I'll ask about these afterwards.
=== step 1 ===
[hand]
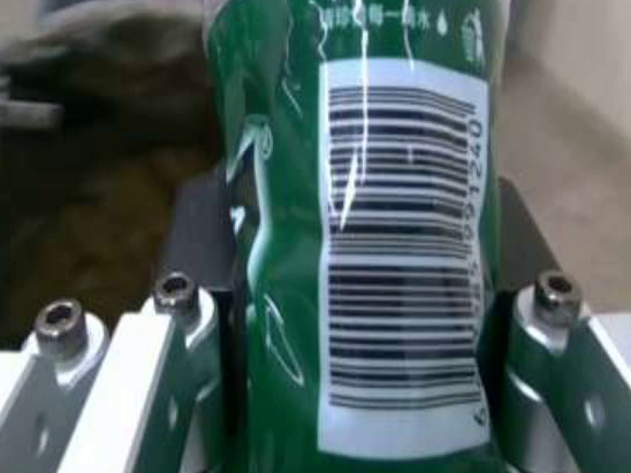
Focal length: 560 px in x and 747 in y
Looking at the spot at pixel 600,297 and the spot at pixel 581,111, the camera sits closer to the spot at pixel 600,297.
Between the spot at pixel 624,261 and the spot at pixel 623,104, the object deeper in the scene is the spot at pixel 623,104.
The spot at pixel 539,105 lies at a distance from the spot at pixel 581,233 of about 0.235 m.
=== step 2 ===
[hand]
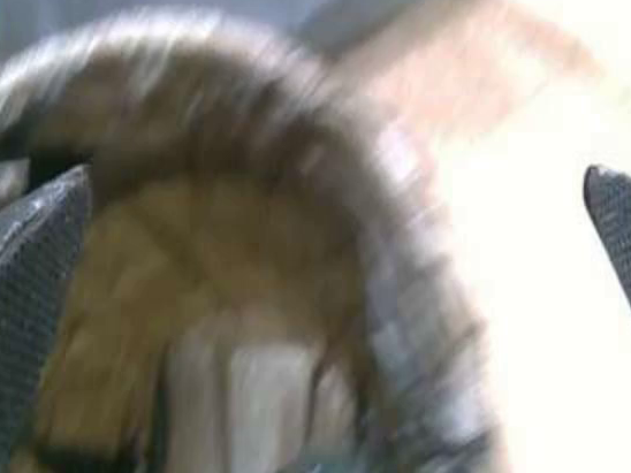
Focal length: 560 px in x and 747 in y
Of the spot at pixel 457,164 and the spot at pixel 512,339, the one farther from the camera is the spot at pixel 457,164.
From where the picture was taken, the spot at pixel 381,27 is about 0.942 m away.
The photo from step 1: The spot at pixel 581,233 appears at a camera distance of 0.778 m.
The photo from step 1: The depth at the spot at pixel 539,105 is 0.948 m.
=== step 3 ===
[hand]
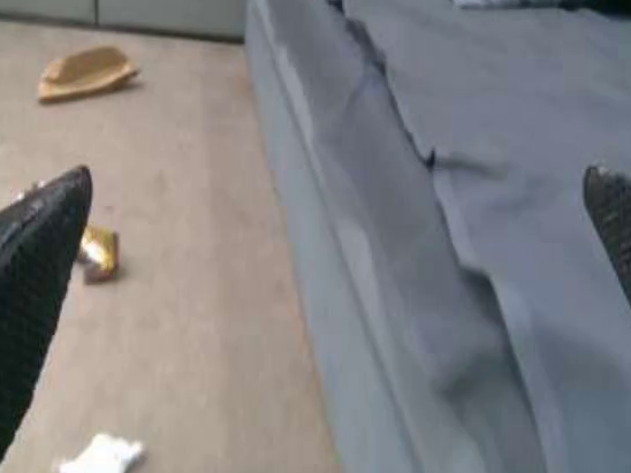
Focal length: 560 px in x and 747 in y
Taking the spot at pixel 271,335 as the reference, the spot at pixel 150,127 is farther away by 0.374 m.
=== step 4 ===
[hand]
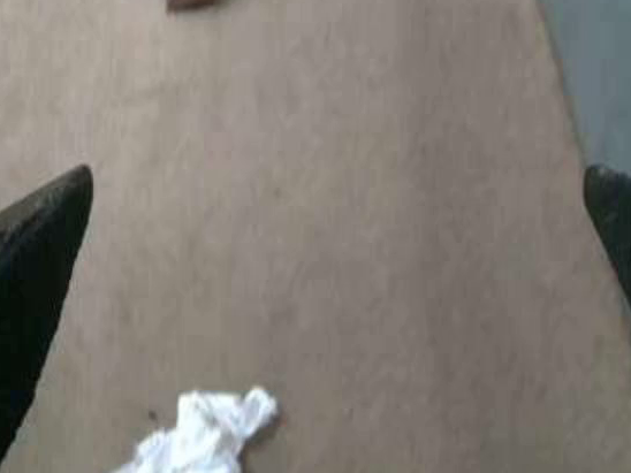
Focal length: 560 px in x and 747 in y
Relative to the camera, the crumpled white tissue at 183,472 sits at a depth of 0.260 m.
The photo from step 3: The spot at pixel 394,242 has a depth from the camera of 0.372 m.
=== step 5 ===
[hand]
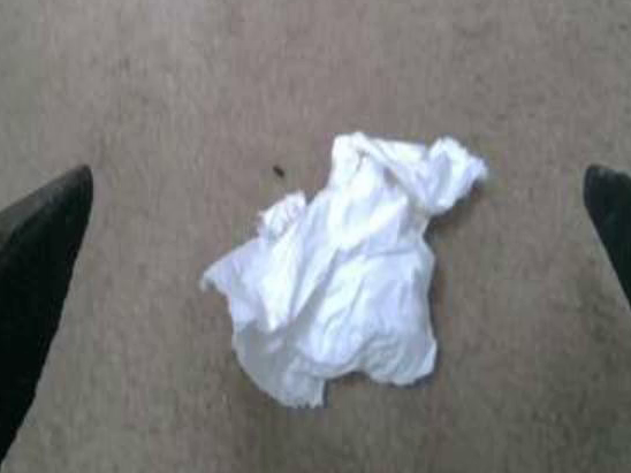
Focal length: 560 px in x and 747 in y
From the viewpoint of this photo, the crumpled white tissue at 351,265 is 0.154 m away.
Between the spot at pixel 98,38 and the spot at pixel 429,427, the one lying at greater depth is the spot at pixel 98,38.
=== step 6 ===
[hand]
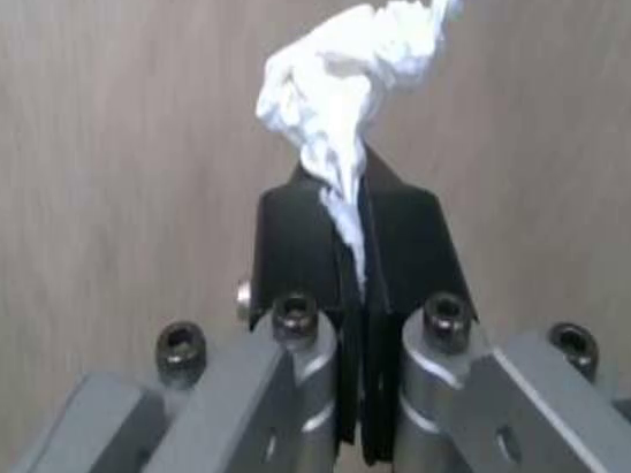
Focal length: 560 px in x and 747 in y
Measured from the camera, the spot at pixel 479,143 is 0.269 m away.
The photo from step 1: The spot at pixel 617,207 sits 0.813 m from the camera.
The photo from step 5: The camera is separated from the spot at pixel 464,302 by 0.169 m.
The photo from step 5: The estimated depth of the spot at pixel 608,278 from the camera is 0.170 m.
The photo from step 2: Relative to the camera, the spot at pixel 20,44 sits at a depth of 0.552 m.
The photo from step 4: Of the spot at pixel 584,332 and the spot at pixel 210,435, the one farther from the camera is the spot at pixel 584,332.
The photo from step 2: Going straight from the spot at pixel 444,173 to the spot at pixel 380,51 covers 0.230 m.
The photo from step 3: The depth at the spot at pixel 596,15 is 0.803 m.
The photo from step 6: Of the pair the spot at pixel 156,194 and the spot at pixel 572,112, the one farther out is the spot at pixel 572,112.
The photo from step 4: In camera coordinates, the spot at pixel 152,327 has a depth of 0.305 m.
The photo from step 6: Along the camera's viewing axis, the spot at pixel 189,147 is 0.247 m out.
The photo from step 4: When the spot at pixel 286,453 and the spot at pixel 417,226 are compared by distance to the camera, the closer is the spot at pixel 286,453.
